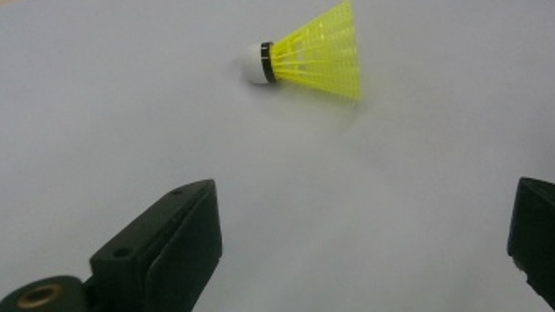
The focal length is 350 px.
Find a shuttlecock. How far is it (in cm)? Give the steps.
Pixel: (314, 54)
Edge pixels: (241, 61), (359, 50)
Size in the image = √((359 − 241)² + (61 − 50)²) = 119 px
Actual size ≈ 7.9 cm
Distance from the camera = focal length × actual size / size in the image = 350 × 7.9 / 119 = 23.2 cm
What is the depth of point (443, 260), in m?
0.21
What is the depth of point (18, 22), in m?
0.24
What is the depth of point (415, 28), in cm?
30.8
